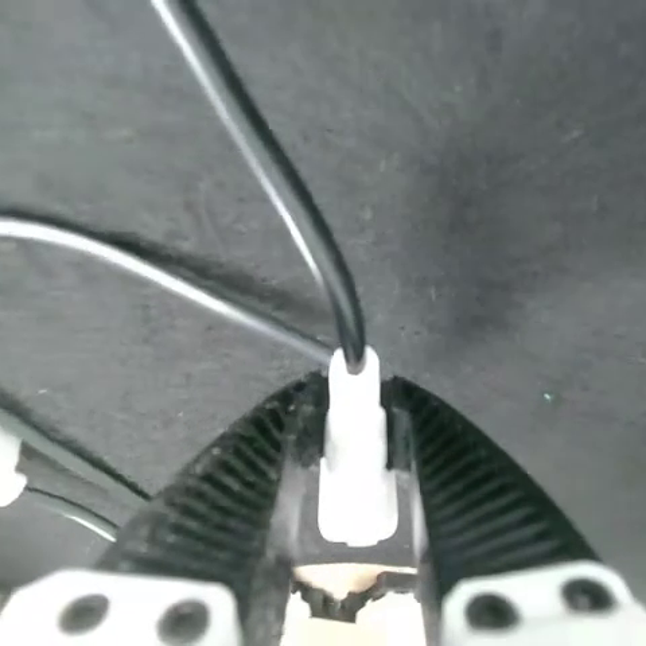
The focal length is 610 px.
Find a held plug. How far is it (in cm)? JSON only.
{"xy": [360, 466], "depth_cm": 12.0}
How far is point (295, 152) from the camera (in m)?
0.110
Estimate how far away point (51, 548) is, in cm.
24.9
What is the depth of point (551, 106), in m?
0.100
